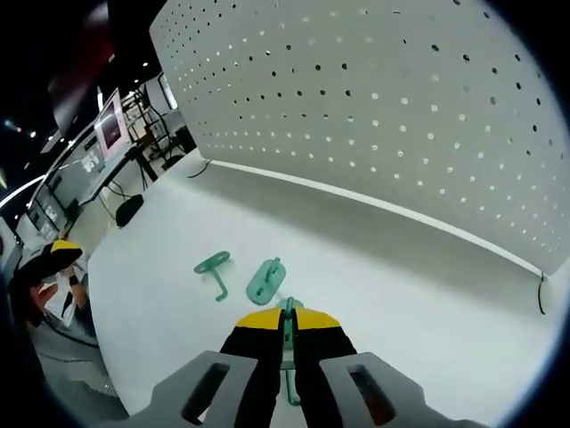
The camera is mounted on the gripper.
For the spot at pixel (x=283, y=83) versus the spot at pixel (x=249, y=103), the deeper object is the spot at pixel (x=249, y=103).
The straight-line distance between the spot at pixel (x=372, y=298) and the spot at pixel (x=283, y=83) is 22.3 centimetres.
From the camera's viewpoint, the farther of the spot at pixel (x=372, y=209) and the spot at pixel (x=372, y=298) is the spot at pixel (x=372, y=209).
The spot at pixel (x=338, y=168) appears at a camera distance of 20.6 centimetres.
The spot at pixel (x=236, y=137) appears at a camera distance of 26.8 centimetres.
